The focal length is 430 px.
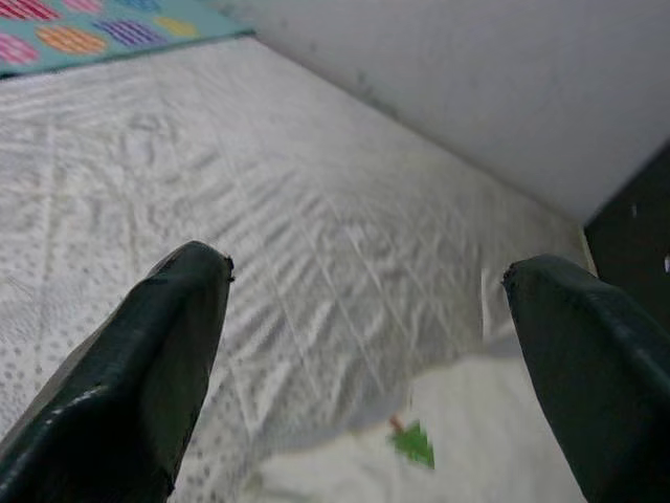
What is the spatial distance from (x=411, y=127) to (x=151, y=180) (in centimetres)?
83.5

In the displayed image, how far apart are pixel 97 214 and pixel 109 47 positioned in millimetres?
549

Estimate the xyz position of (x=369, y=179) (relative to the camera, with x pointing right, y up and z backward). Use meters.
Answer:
(0.076, 0.155, -0.954)

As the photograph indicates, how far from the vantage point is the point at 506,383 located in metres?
0.46

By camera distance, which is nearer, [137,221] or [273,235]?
[137,221]

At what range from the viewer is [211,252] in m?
0.10

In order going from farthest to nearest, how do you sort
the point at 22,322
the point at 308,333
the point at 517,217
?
the point at 517,217 → the point at 308,333 → the point at 22,322

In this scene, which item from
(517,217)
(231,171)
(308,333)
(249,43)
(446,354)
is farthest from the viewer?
(249,43)

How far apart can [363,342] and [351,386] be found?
7.7 cm

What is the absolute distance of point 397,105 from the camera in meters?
1.28

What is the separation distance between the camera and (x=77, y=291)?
1.645 feet

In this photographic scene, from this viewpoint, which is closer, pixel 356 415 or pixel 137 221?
pixel 356 415

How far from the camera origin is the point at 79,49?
88.6 cm

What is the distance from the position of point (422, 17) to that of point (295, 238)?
820mm

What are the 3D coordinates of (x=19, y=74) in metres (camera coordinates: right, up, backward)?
(-0.564, 0.312, -0.758)

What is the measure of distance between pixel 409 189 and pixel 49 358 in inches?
30.33

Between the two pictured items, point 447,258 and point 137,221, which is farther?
point 447,258

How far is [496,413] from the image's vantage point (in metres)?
0.42

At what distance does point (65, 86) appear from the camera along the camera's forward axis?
78.4 centimetres

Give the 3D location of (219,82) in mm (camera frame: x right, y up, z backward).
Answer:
(-278, 401, -1019)

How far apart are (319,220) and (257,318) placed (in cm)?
26.4

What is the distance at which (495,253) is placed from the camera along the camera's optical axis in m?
0.93

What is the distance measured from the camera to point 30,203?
1.869 feet
